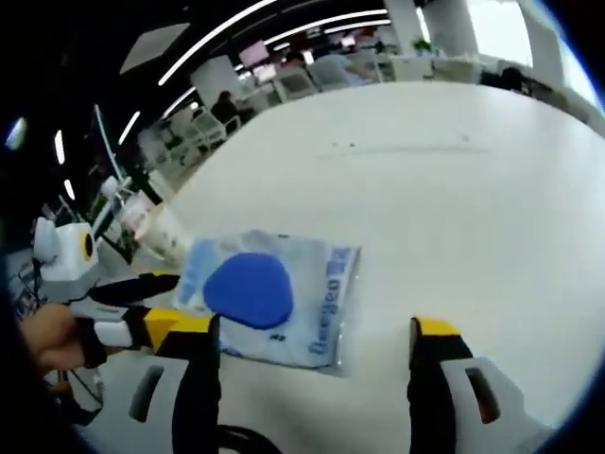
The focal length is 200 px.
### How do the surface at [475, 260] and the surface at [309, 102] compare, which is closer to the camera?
The surface at [475, 260], it seems.

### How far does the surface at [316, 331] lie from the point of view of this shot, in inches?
Roughly 5.2 inches from the viewpoint.

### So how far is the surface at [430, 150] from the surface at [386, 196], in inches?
roughly 4.8 inches

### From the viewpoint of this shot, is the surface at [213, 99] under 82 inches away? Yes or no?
No

